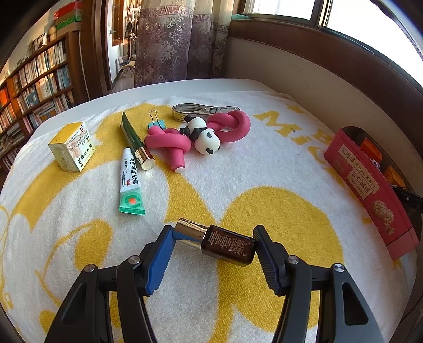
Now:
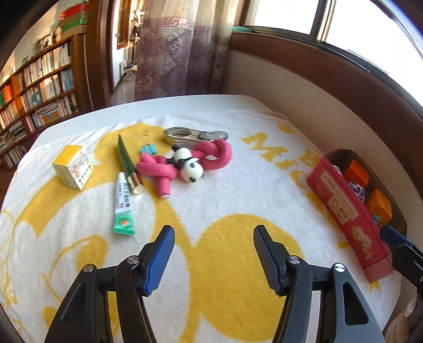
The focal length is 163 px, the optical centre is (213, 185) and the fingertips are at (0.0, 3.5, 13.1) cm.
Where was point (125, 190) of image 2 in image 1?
[132, 166]
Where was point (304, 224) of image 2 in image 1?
[330, 198]
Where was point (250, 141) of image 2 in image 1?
[263, 118]
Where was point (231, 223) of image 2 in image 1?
[258, 197]
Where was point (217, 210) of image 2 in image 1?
[241, 183]
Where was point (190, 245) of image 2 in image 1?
[214, 223]
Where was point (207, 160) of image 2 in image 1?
[223, 132]
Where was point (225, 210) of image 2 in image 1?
[249, 183]
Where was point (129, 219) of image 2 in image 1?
[138, 197]
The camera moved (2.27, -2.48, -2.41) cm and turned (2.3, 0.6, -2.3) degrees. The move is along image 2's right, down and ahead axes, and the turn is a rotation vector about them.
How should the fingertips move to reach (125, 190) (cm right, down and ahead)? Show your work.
Match in image 1: (132, 166)
Lens distortion: too large to triangulate
Depth ≈ 18.7 cm
Right of the camera ≈ -11.4 cm
Down from the camera ≈ 0.7 cm
Offset = (right, down, depth) - fingertips = (-11.4, 0.7, 18.7) - (0.0, 3.5, 13.1) = (-11.4, -2.8, 5.6) cm
Between the fingers? no
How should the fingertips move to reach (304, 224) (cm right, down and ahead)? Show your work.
Match in image 1: (330, 198)
Lens distortion: too large to triangulate
Depth ≈ 19.9 cm
Right of the camera ≈ 12.7 cm
Down from the camera ≈ 5.5 cm
Offset = (right, down, depth) - fingertips = (12.7, 5.5, 19.9) - (0.0, 3.5, 13.1) = (12.7, 2.0, 6.8) cm
Between the fingers? no
